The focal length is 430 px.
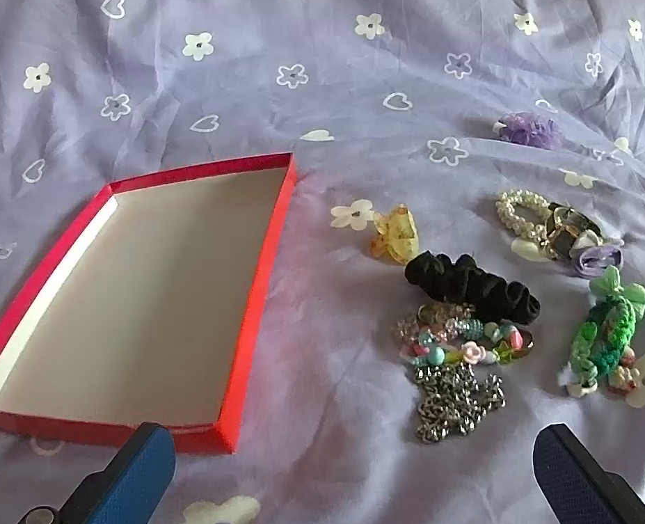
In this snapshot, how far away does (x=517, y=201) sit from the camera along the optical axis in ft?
1.171

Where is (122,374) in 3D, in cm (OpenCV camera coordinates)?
(-12.9, 6.9, 24.7)

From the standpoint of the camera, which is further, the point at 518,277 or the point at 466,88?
the point at 466,88

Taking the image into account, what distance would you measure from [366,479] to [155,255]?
0.844 ft

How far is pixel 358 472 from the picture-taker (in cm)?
17.6

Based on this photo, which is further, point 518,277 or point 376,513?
point 518,277

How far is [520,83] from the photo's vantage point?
1.900 feet

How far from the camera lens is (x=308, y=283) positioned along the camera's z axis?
296 millimetres

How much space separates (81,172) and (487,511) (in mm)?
535

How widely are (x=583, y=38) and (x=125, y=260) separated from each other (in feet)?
2.379

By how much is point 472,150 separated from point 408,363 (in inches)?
11.27

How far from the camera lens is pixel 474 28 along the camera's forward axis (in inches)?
21.50

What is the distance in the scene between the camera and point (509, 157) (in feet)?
1.382

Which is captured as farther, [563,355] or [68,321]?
[68,321]

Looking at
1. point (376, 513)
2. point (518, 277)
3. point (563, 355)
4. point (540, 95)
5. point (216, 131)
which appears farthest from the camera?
point (540, 95)

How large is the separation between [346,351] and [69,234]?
29.5 centimetres

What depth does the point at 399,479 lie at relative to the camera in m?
0.171

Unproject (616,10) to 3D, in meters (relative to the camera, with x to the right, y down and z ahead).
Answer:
(0.500, -0.465, 0.529)

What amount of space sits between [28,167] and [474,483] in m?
0.600

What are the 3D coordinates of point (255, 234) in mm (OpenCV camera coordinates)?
(-55, -22, 345)

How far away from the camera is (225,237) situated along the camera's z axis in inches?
13.72

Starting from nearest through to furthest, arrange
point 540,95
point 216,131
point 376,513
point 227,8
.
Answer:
point 376,513, point 216,131, point 227,8, point 540,95

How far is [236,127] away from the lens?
0.487 metres
